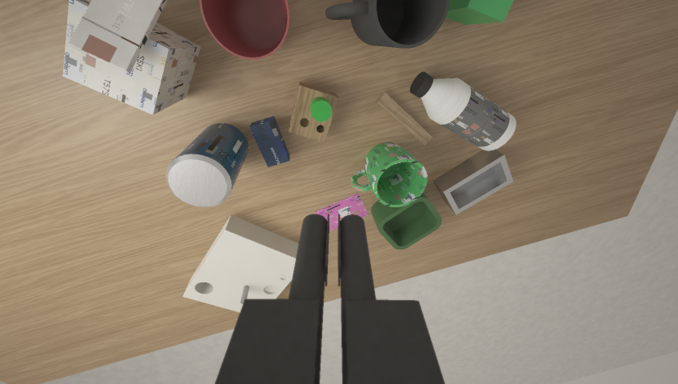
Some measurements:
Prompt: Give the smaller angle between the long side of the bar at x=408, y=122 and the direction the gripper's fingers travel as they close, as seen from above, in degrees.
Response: 38

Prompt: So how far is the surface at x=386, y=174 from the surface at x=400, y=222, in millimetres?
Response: 111

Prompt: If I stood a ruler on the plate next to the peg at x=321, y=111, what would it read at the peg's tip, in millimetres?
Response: 24

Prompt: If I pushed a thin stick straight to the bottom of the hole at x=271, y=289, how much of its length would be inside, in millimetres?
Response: 6

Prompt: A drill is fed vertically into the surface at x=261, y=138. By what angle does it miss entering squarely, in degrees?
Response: 0

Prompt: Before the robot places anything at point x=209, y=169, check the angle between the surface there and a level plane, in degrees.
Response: 1

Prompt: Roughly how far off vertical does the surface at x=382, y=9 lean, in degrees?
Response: 90

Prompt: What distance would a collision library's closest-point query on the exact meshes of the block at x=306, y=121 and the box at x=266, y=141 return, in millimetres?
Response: 15

